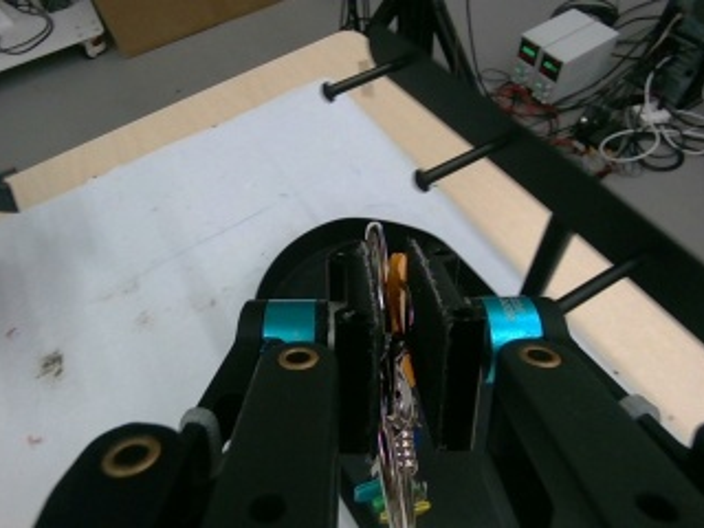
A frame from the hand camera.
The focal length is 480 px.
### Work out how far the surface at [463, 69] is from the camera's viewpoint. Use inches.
52.1 in

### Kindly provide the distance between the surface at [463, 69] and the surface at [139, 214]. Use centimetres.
113.3 cm

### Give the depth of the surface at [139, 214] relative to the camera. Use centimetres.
43.2 cm

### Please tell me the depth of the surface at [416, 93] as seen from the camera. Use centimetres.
22.0 cm

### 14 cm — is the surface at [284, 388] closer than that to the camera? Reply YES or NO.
YES

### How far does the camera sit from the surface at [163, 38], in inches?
69.0 in

